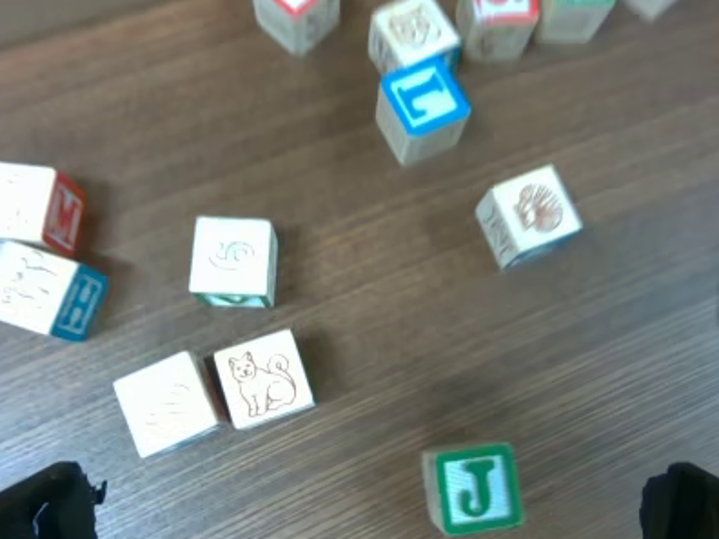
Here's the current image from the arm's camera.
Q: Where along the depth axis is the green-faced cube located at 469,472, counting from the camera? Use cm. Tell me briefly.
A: About 21.7 centimeters.
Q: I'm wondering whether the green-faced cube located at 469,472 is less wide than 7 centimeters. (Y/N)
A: Y
